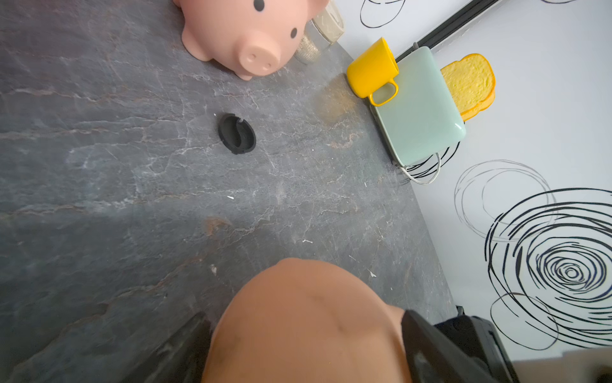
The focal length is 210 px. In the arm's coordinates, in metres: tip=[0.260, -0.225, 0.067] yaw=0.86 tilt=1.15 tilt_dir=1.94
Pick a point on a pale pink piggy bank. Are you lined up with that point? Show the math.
Pale pink piggy bank: pixel (245, 30)
Where the gripper would land if lowered straight down: (304, 314)
Offset right in the picture ≈ -0.042 m
Offset up in the picture ≈ 0.173 m
Picture right, in the arm's axes = (cos(yaw), sin(yaw)) = (cos(0.86), sin(0.86)) = (0.652, 0.758)
Picture up, in the arm's axes = (-sin(yaw), cos(yaw)) = (-0.758, 0.652)
Move = offset right × picture right + offset up × picture up = -0.042 × (0.652, 0.758) + 0.173 × (-0.758, 0.652) = (-0.159, 0.081) m
Goal = tip + move = (0.260, -0.225) + (-0.159, 0.081) = (0.101, -0.144) m
Distance to move = √((-0.159)² + 0.081²) = 0.178 m
Lined up (within 0.02 m)? 0.178 ≥ 0.02, so no
